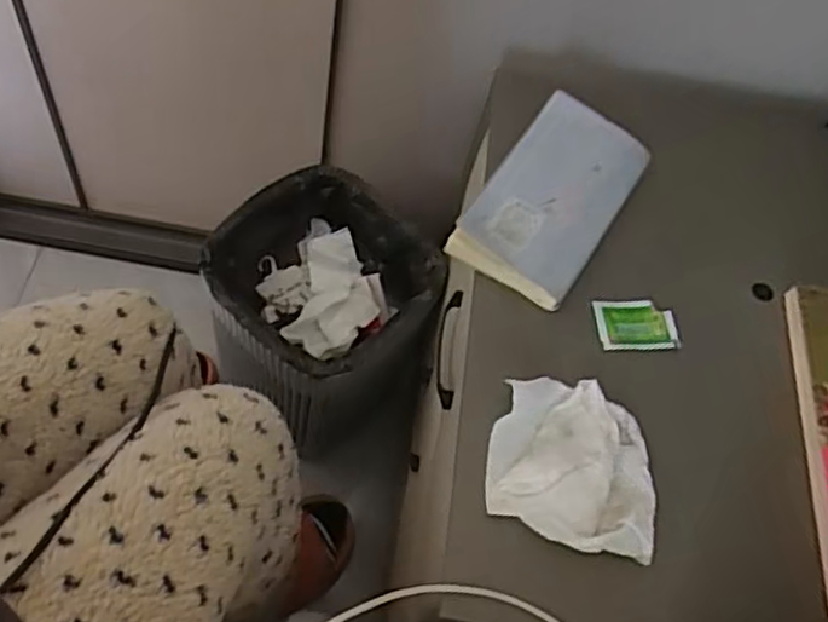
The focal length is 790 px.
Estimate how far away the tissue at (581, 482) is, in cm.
51.3
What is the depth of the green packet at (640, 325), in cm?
57.6
